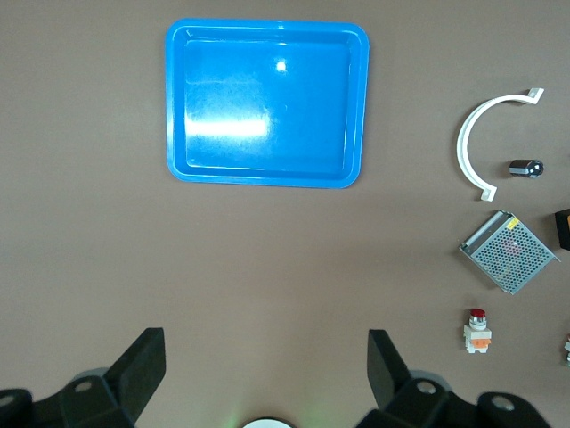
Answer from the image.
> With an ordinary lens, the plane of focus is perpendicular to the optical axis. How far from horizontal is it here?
10°.
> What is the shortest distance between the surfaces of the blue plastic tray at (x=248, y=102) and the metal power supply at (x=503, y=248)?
9 in.
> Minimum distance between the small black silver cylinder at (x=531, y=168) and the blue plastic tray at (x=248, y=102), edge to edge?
10 in.
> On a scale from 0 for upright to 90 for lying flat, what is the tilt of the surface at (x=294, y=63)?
89°.
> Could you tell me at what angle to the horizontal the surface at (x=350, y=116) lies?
58°.
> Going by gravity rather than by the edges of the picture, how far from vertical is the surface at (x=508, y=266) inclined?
86°.
